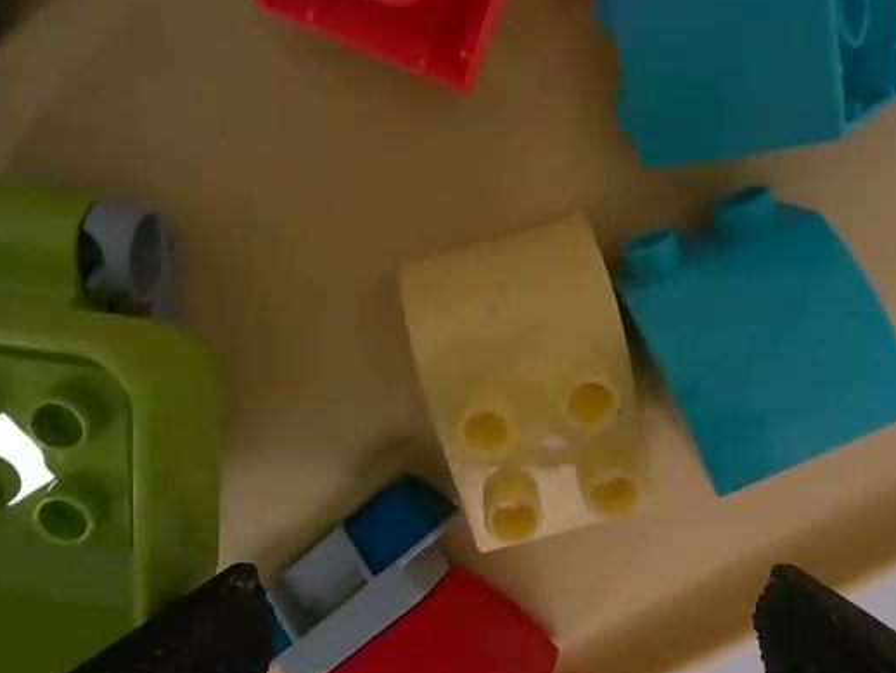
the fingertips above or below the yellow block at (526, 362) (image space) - below
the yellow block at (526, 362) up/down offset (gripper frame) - 2.7 centimetres up
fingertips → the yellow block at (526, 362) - 3.5 centimetres
